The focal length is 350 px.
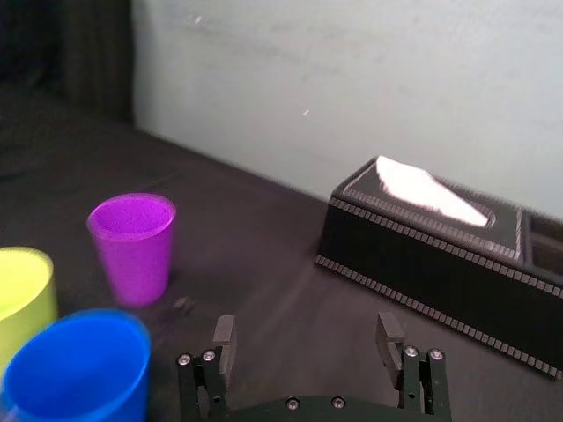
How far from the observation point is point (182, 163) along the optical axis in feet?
1.847

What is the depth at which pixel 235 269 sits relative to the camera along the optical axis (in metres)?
0.365

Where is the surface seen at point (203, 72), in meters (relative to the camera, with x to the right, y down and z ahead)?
(-0.196, -0.345, 0.870)

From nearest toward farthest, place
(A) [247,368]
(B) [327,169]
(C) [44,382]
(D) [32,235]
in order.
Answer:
(C) [44,382] < (A) [247,368] < (D) [32,235] < (B) [327,169]

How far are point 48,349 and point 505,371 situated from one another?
350 millimetres

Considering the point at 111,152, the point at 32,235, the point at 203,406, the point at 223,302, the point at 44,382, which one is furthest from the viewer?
the point at 111,152

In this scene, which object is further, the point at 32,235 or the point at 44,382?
the point at 32,235

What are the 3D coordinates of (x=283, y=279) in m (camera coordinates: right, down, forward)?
(0.002, 0.072, 0.360)

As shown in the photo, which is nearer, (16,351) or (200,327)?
(16,351)

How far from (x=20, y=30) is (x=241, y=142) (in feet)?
1.735

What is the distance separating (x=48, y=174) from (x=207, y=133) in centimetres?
50.7

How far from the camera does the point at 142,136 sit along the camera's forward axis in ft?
2.079

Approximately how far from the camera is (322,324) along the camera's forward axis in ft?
1.037

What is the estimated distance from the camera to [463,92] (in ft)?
1.946

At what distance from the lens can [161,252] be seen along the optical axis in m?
0.287

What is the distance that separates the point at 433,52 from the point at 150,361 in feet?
2.054

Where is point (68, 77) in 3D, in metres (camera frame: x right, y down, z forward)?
(-0.528, -0.332, 0.862)

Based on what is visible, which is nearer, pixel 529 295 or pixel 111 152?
pixel 529 295

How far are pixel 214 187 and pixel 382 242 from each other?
27.1 centimetres

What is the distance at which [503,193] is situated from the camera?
62.0 cm

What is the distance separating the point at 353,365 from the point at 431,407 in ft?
0.531

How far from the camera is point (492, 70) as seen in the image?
0.560 metres

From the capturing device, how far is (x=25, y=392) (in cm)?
17.0
